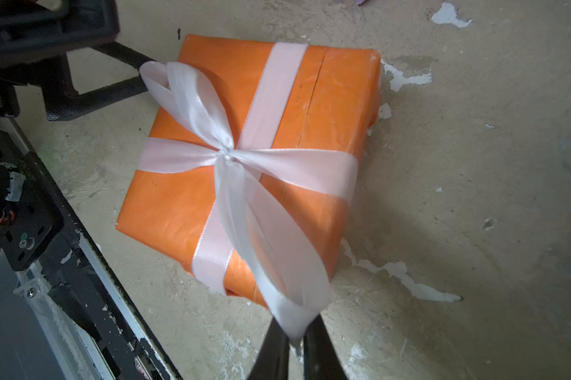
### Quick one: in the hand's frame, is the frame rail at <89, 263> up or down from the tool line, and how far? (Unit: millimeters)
down by 83

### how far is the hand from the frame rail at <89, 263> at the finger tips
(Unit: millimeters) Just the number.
262

